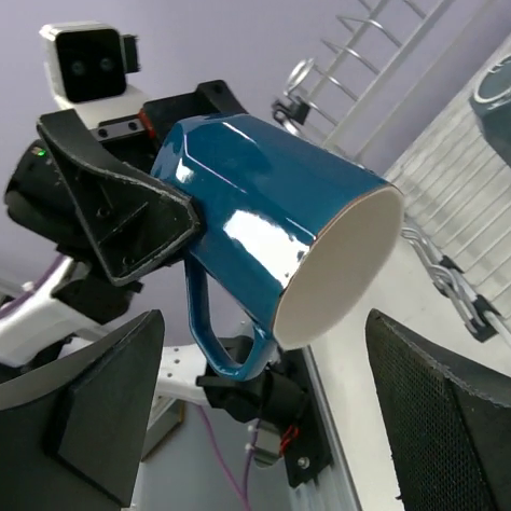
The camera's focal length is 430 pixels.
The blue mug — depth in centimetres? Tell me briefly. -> Approximately 15.0cm.
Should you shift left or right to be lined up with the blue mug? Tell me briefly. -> Confirmed: right.
